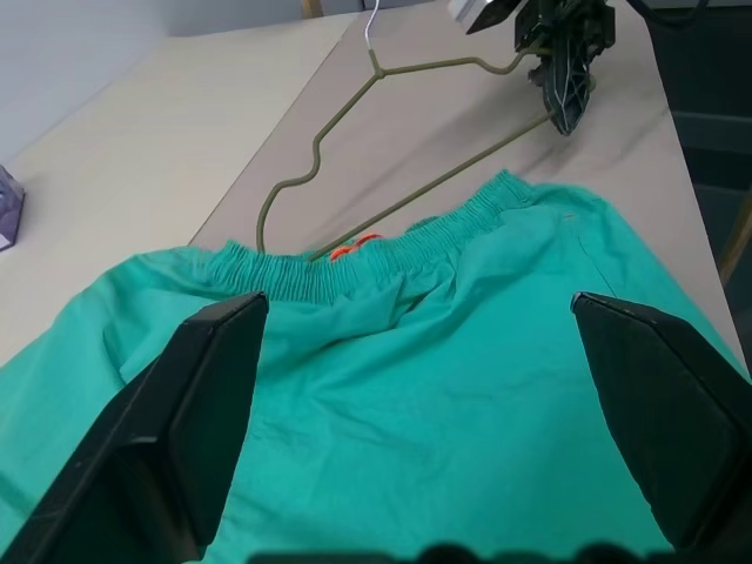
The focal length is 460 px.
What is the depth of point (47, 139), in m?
0.627
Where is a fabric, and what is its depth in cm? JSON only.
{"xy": [427, 414], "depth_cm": 23.2}
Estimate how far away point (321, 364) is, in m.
0.261
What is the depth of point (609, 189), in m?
0.317
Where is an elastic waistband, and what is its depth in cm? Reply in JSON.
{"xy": [236, 269], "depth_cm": 29.2}
